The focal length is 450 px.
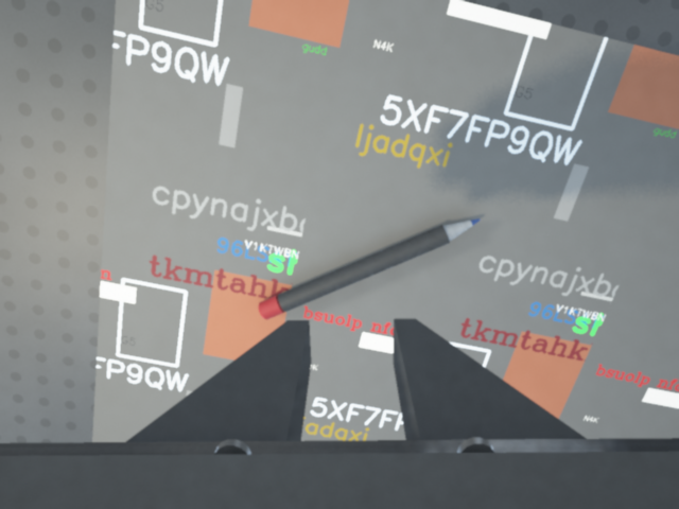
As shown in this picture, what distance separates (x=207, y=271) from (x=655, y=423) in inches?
9.98

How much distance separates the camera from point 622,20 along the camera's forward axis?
185 millimetres

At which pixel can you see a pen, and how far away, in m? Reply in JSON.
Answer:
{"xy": [363, 268], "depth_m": 0.209}

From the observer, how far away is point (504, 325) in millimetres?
229

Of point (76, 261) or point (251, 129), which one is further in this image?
point (76, 261)

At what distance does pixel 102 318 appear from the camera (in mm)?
227

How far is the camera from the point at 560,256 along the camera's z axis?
217mm

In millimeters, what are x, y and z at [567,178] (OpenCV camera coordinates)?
(103, -34, 205)

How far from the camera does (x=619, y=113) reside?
0.643 ft

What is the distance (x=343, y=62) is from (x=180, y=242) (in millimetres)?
110

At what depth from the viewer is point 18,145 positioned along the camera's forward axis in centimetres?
20.0

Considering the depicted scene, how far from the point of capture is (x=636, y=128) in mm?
198

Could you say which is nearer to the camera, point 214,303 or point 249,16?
point 249,16

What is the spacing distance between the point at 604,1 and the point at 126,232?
0.748ft

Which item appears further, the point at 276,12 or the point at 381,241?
the point at 381,241

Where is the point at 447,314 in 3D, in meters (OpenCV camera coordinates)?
(0.054, 0.030, 0.227)

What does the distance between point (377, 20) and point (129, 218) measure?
0.14 m

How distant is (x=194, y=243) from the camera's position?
0.704 feet
